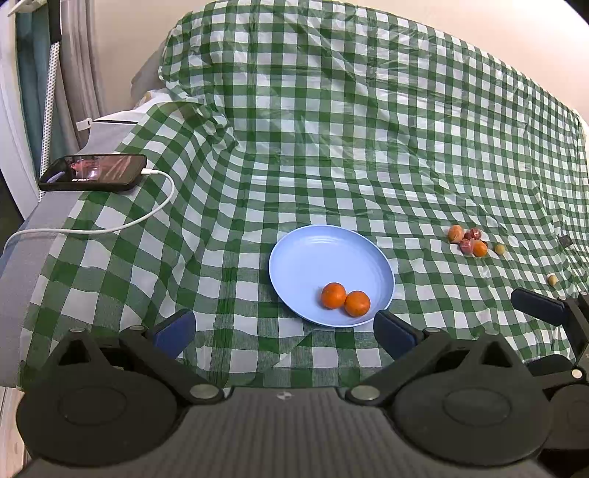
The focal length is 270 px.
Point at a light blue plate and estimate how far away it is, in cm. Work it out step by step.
Pixel: (313, 256)
Endpoints: (269, 266), (394, 285)
Apparent span = √((394 − 269)² + (285 − 266)²) = 126 px
Real span ≈ 19.9 cm
Distance = focal length × real span ÷ apparent span = 270 × 19.9 ÷ 126 = 42.6 cm
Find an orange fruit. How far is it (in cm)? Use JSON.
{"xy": [356, 306], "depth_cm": 37.2}
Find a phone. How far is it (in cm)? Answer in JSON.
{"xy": [113, 173], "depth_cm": 29.7}
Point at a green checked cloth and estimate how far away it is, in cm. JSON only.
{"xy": [369, 121], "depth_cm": 63.2}
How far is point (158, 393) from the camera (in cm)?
5.4
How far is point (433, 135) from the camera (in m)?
0.638
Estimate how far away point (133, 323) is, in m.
0.231
